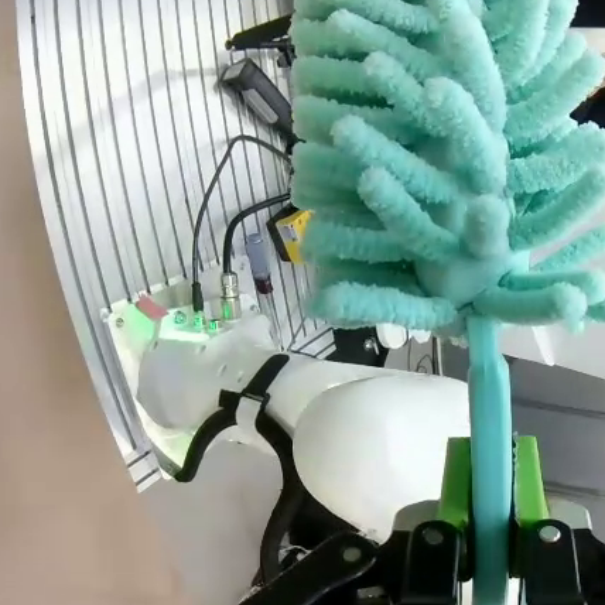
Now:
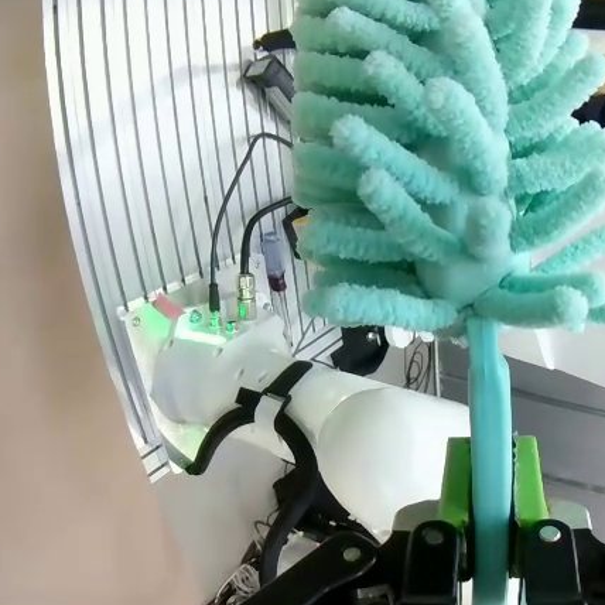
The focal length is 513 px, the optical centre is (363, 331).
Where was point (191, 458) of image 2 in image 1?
[180, 465]
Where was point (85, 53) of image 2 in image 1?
[62, 59]
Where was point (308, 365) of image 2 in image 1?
[285, 358]
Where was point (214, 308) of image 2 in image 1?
[197, 308]
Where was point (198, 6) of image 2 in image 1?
[173, 13]
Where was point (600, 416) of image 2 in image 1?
out of view
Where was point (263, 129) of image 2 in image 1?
[242, 131]
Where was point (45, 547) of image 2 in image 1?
[24, 544]
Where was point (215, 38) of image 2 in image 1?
[191, 44]
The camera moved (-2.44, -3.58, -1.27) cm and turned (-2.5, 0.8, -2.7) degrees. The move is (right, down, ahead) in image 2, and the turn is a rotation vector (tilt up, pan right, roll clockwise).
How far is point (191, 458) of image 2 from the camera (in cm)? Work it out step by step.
In image 1: (180, 465)
Lens distortion: too large to triangulate
Depth: about 65.5 cm
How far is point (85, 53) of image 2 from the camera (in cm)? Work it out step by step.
In image 1: (62, 59)
Lens distortion: too large to triangulate
Depth: about 43.0 cm
